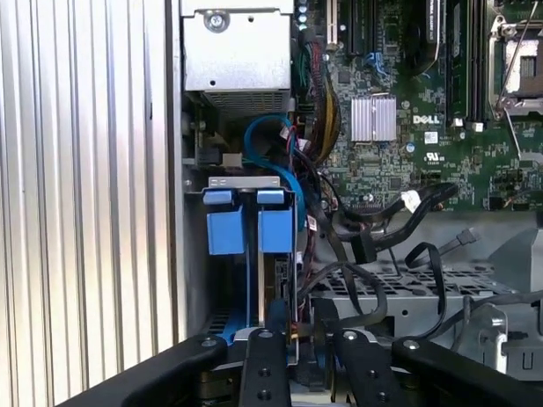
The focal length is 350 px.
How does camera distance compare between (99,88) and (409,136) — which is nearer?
(409,136)

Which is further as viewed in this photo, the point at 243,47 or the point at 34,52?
the point at 34,52

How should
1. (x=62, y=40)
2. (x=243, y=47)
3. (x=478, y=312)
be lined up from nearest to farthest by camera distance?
(x=243, y=47)
(x=478, y=312)
(x=62, y=40)

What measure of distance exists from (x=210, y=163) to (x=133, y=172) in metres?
0.172

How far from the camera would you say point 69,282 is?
37.7 centimetres

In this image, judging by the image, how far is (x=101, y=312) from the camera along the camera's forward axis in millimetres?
378

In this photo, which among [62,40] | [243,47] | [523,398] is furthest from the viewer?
[62,40]

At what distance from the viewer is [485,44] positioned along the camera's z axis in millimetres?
334

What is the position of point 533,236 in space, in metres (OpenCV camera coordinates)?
(0.206, 0.026, 0.269)

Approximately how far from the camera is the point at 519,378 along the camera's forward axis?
0.891 ft

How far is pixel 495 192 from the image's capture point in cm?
34.8

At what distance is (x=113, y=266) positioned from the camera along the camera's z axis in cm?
37.6

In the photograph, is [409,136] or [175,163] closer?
[175,163]

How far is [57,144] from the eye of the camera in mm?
370

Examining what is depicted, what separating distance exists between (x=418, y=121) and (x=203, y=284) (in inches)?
10.07

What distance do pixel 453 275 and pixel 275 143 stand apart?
217 mm

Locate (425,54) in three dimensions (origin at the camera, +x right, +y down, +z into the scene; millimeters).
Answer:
(126, -121, 281)

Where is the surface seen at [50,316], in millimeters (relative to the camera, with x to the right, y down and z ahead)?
(-243, 124, 379)

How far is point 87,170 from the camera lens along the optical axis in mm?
371

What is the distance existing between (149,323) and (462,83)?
1.304ft

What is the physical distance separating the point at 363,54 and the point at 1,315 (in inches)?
18.69

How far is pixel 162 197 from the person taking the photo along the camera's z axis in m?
0.371

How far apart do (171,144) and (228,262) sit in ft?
0.543
